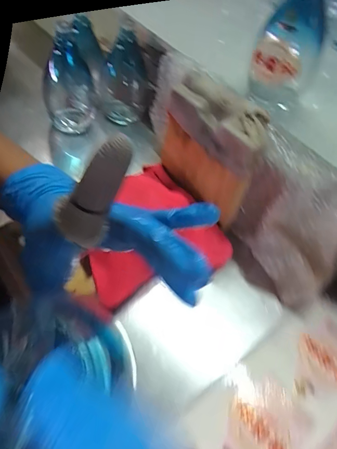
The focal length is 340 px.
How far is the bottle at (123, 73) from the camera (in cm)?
55.0
